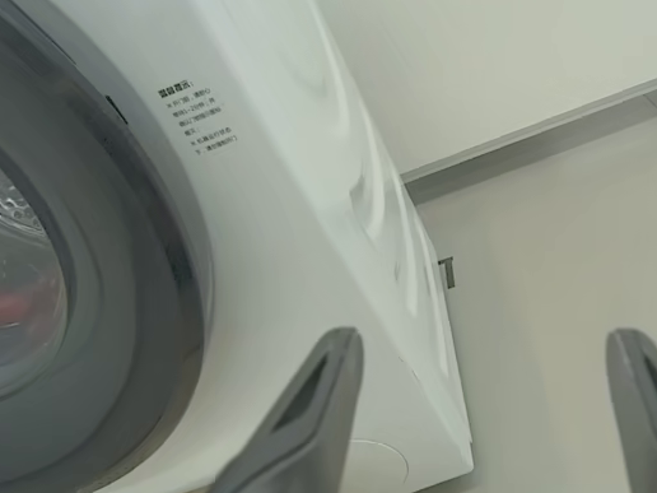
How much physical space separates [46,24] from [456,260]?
2.288ft

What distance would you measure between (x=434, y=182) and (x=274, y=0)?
2.219 ft

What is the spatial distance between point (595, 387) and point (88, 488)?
50.7 cm

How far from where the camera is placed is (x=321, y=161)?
1.718ft

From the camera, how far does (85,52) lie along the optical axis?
1.384 feet

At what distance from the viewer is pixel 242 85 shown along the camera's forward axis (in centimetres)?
42.2

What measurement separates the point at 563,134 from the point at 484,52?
28.1 centimetres

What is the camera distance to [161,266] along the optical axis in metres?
0.430

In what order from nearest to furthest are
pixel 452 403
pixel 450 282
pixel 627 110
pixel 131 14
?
pixel 131 14
pixel 452 403
pixel 450 282
pixel 627 110

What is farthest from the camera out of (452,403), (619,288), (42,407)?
(619,288)

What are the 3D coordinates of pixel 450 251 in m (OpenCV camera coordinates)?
(0.198, 0.006, 1.021)

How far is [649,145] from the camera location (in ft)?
3.251

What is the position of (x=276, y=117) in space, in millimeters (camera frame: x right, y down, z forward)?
(-32, -85, 447)

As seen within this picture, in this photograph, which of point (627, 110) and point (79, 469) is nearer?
point (79, 469)

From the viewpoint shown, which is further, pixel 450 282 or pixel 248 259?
pixel 450 282

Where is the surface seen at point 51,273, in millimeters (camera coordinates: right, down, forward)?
(-196, 22, 494)

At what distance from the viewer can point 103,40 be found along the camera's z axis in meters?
0.413

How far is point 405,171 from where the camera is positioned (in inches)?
43.29

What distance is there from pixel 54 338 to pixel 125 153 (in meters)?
0.178

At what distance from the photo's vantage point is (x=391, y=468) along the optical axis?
58.6cm

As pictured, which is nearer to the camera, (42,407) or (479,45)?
(42,407)

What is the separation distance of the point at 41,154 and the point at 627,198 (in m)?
0.789

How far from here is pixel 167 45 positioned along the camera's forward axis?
41.1cm
